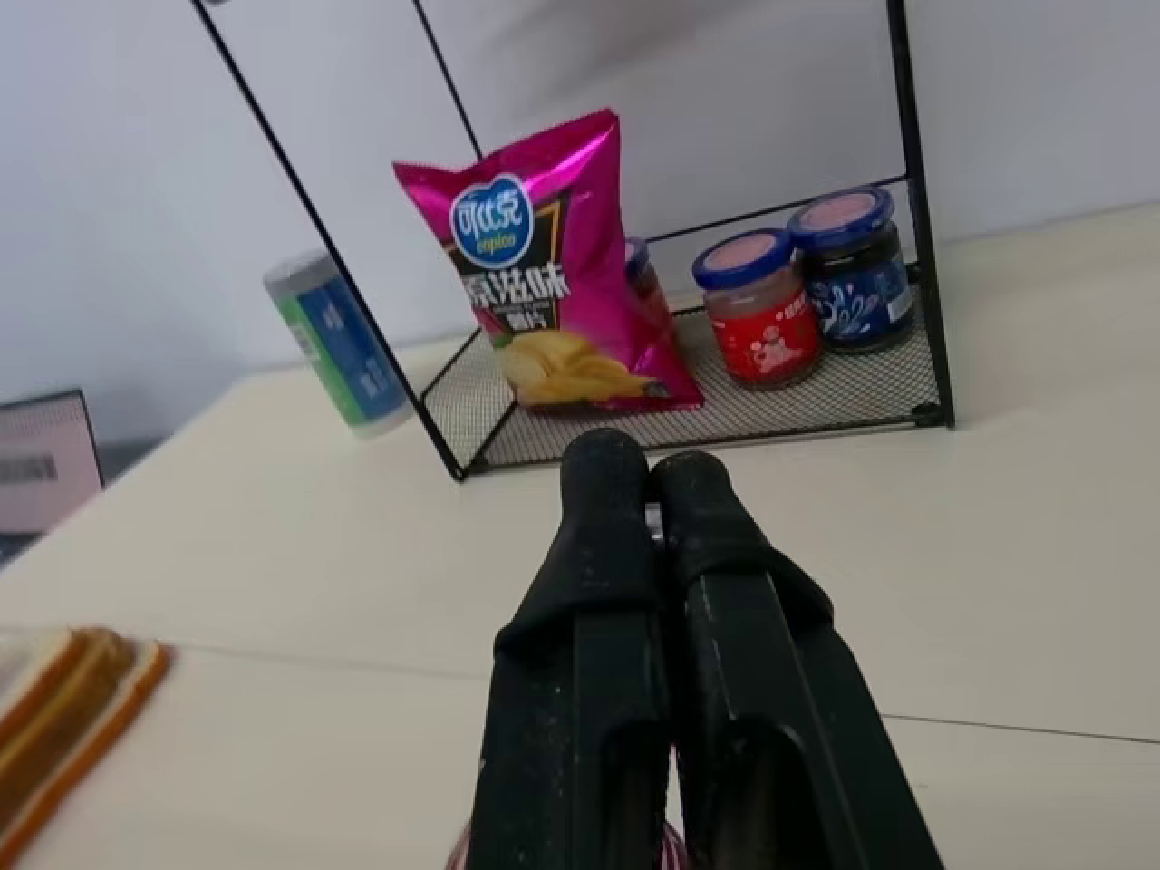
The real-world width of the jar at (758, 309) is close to 56 mm.
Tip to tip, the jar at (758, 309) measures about 93 mm.
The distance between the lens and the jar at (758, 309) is 404 mm.
